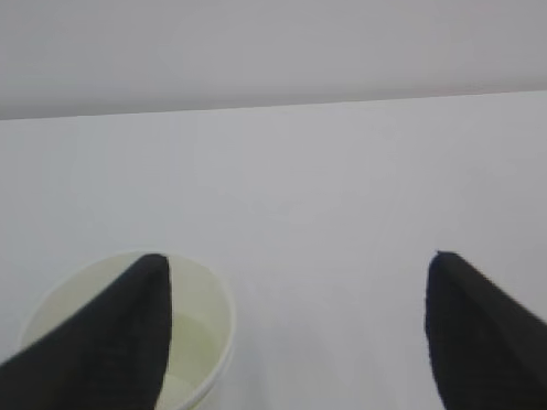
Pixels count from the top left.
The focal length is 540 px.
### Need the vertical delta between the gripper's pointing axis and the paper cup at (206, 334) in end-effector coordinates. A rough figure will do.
Down by 69 millimetres.

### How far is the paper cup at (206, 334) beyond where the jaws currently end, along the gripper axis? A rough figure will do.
About 69 millimetres.

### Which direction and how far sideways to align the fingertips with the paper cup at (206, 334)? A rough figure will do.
Left by 34 millimetres.

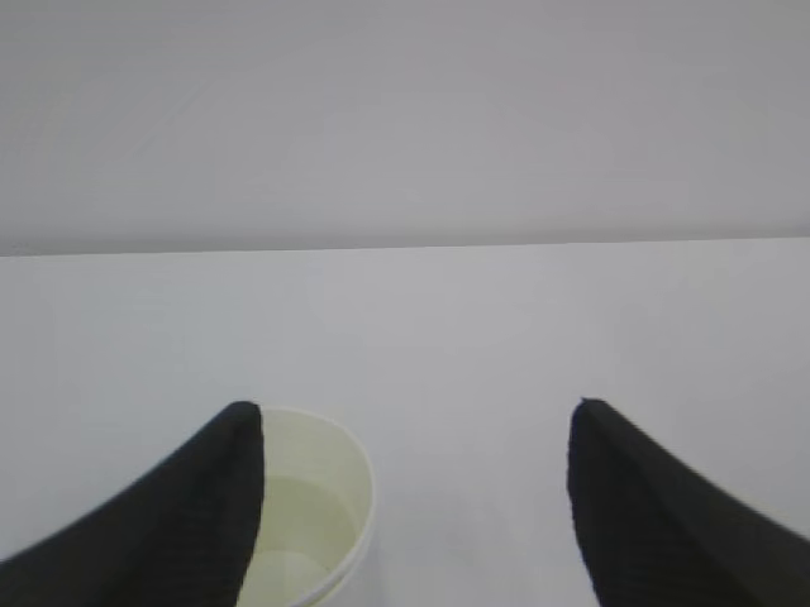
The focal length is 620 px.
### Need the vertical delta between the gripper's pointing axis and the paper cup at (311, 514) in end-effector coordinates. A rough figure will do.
Down by 83 millimetres.

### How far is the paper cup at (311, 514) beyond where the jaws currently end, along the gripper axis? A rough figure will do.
About 76 millimetres.

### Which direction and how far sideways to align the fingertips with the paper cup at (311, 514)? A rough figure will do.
Left by 36 millimetres.

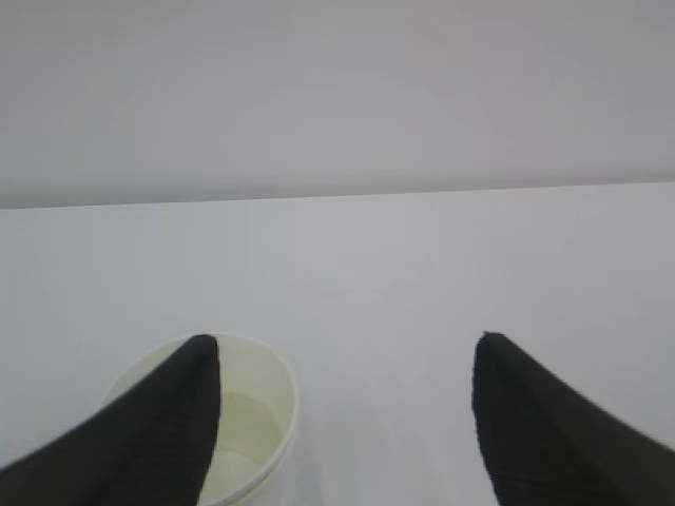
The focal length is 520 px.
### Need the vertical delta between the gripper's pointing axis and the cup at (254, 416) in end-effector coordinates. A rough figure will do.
Down by 77 millimetres.

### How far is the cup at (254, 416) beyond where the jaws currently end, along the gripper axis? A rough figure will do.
About 76 millimetres.

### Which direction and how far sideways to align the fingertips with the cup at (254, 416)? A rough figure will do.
Left by 38 millimetres.

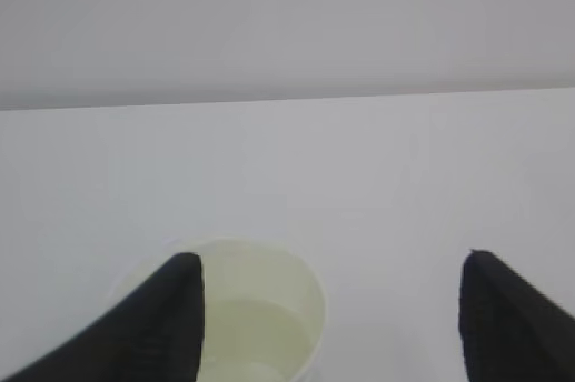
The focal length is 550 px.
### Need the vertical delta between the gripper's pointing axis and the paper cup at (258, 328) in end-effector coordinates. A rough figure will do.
Down by 76 millimetres.

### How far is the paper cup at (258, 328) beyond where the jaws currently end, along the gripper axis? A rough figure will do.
About 82 millimetres.

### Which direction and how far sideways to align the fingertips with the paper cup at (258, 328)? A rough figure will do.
Left by 29 millimetres.

